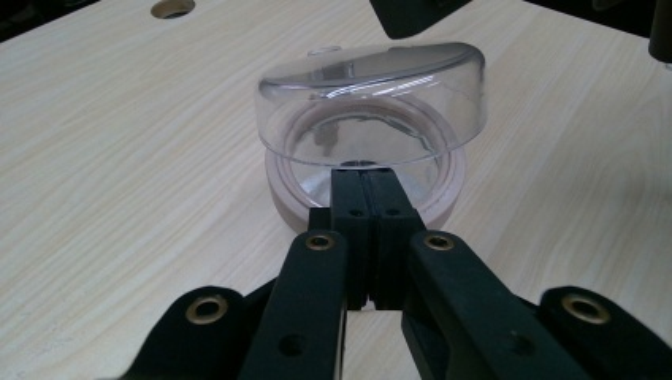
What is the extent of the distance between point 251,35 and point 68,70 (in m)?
0.175

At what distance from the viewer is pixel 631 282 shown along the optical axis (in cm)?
20.0

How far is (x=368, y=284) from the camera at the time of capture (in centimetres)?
8.8

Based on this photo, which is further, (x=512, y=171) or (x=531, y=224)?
(x=512, y=171)

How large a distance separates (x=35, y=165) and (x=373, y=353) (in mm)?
279

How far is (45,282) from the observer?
20.5 centimetres

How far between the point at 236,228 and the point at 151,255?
54 millimetres

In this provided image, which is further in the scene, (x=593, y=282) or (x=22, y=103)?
(x=22, y=103)

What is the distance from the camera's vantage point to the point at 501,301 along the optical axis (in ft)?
0.189

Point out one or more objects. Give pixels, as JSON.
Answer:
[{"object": "clear domed lid", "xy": [373, 98]}]

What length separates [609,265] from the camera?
20.6 cm

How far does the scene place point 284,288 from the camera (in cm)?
6.1

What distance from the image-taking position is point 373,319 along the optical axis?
0.622ft

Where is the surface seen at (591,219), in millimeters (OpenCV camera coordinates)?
(168, 19, 224)

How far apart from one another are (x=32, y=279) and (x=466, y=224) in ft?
0.888

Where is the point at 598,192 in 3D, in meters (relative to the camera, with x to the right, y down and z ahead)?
(0.181, 0.001, 0.236)

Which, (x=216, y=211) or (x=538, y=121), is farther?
(x=538, y=121)

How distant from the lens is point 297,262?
0.068m
